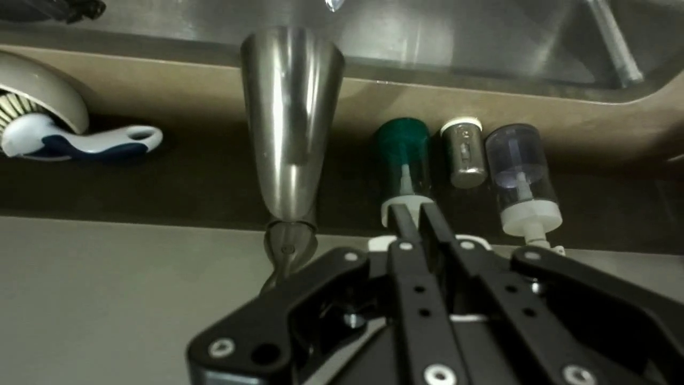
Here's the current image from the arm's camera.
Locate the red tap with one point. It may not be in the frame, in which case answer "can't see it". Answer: can't see it
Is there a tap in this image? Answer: Yes
